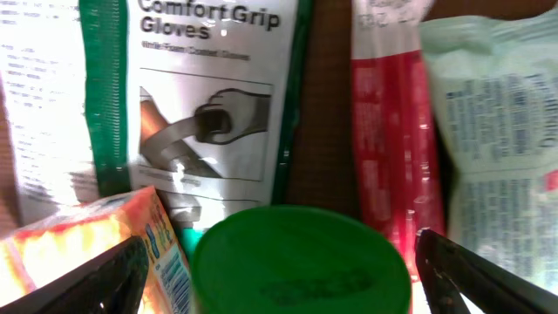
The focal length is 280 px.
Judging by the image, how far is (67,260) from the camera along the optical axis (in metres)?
0.10

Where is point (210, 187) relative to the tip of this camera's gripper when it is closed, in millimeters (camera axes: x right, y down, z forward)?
(-26, -22, 19)

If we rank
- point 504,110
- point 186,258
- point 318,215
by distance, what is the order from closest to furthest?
point 504,110
point 318,215
point 186,258

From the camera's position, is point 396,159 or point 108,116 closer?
point 396,159

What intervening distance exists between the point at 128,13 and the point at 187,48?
0.03m

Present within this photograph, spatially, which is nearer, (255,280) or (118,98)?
(255,280)

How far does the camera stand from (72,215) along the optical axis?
0.11 metres

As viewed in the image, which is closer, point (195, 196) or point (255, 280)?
point (255, 280)

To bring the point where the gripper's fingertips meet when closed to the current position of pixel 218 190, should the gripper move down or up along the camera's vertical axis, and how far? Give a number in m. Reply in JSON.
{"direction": "up", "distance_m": 0.021}

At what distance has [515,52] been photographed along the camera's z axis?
0.07m

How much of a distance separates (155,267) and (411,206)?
92mm

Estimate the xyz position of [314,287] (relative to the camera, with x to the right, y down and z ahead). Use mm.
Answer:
(10, 34, 72)

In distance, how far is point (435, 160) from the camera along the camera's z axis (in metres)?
0.09

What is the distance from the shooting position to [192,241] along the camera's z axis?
120 mm

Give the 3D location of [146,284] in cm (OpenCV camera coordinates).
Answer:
(-4.5, 4.4, 9.7)

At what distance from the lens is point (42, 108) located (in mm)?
124

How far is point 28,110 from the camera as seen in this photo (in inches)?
4.98

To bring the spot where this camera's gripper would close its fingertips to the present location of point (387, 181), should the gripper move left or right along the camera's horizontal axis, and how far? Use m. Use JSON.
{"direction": "right", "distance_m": 0.037}

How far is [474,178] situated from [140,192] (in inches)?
4.55

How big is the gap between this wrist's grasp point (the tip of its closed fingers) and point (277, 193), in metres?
0.03

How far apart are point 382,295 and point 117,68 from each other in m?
0.12

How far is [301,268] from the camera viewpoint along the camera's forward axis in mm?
78

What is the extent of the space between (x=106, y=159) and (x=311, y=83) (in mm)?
91

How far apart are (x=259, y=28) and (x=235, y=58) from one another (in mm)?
13

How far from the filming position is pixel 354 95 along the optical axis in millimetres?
88

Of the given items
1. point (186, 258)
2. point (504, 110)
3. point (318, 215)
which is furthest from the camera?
point (186, 258)

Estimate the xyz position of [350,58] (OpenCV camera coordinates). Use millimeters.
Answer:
(25, -33, 98)
